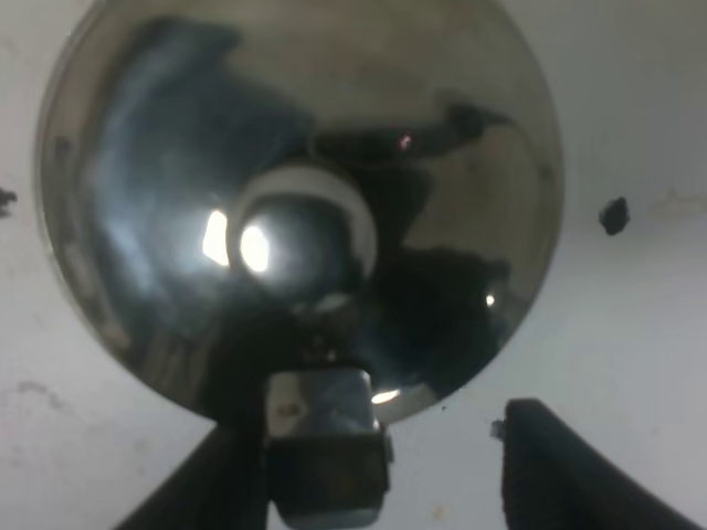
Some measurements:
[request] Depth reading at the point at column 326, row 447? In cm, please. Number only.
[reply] 10.2
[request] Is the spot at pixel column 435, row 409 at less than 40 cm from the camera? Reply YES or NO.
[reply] YES
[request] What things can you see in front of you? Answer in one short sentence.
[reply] I can see a round shiny metal object, a small blocky silver-and-black piece, dark gripper fingers and a pale surface with dark specks.
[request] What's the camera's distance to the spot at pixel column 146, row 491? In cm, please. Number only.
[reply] 20.7
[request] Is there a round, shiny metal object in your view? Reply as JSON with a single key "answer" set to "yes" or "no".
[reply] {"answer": "yes"}
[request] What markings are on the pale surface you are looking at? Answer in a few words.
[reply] Dark specks and faint brownish stains
